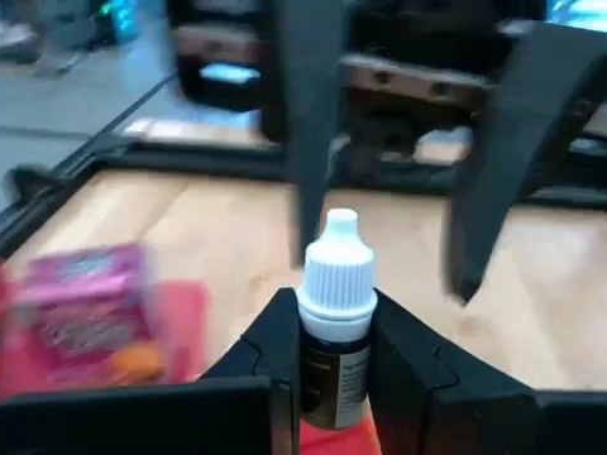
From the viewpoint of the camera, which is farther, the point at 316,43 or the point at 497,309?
the point at 497,309

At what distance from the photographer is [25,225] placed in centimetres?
43.9

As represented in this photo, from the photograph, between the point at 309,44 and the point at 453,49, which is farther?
the point at 453,49

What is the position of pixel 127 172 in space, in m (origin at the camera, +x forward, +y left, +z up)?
(0.563, 0.246, 0.077)

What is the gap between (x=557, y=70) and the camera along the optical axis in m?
0.12

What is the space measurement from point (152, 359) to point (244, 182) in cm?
33.2

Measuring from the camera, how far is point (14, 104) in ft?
9.47

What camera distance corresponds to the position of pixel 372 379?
0.09 meters

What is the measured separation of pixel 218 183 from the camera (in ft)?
1.81

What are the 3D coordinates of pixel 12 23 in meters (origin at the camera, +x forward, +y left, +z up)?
(3.561, 2.600, 1.822)

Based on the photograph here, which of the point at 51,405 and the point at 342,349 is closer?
the point at 51,405

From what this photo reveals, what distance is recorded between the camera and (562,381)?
332 millimetres

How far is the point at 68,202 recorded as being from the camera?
498mm

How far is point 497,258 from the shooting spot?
0.45 m

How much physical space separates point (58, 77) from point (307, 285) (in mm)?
4088

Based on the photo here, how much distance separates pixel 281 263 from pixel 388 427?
35.9cm

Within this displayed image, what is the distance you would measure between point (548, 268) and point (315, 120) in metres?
0.43

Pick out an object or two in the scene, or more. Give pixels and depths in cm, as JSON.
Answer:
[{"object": "white cap", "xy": [337, 321], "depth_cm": 8.4}]
